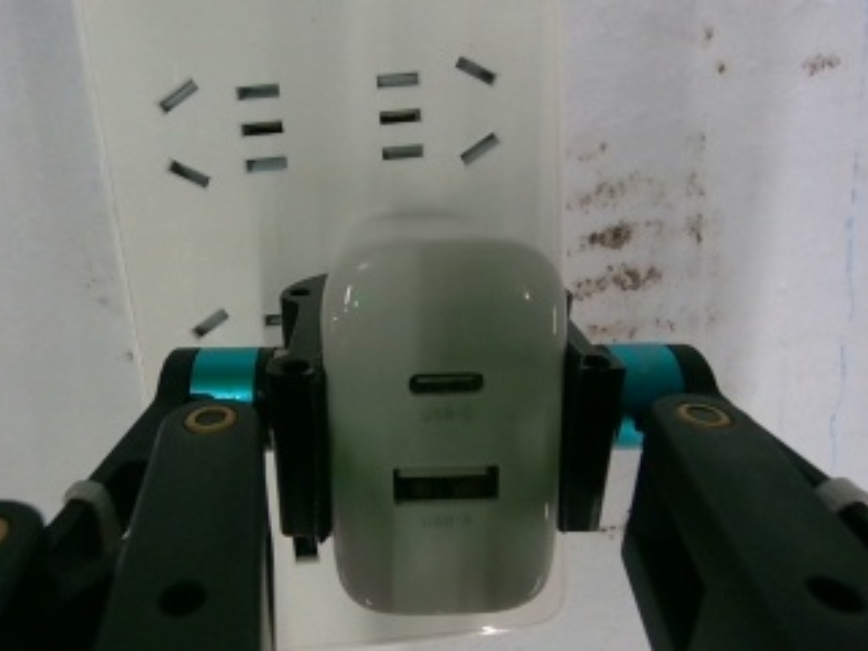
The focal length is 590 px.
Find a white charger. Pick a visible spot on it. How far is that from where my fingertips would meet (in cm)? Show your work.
Where the fingertips would meet: pixel (409, 359), depth: about 11.2 cm
White charger: pixel (446, 305), depth: about 8.1 cm
Forward = object depth - fingertip depth = 8.1 - 11.2 = -3.1 cm
Right of the fingertips: about 0.3 cm
Down from the fingertips: about -0.9 cm
Total distance = sqrt(forward^2 + right^2 + down^2) = sqrt((-3.1)^2 + 0.3^2 + (-0.9)^2) = 3.2 cm
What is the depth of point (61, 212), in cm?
13.7
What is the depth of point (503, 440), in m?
0.084
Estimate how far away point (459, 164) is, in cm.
10.9
